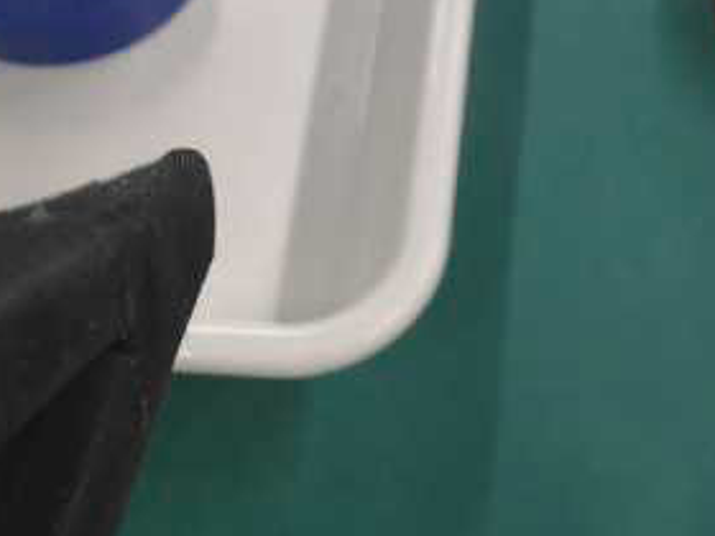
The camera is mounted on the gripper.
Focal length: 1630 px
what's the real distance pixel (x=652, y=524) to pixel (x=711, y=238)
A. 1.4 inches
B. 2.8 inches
B
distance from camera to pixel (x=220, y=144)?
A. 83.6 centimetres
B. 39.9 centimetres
B
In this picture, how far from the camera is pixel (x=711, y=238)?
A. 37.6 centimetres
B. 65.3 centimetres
A
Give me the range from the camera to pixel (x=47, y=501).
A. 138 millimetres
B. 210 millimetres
A
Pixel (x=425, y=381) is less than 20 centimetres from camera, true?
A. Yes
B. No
B
